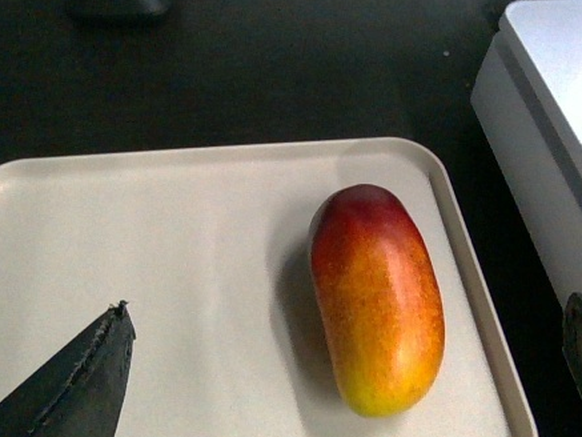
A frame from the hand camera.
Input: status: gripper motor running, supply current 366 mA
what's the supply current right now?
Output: 366 mA
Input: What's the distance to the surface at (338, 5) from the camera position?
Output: 18.9 inches
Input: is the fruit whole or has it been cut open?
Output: the fruit is whole and uncut.
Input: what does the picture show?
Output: a red and orange fruit that looks like a mango sits on a cream tray on a dark surface, with part of a white object at the right and dark gripper tips at the edges.
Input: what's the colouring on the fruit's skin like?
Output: dark red fading to orange and yellow
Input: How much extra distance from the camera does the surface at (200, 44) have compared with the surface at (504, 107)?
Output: 5.1 inches
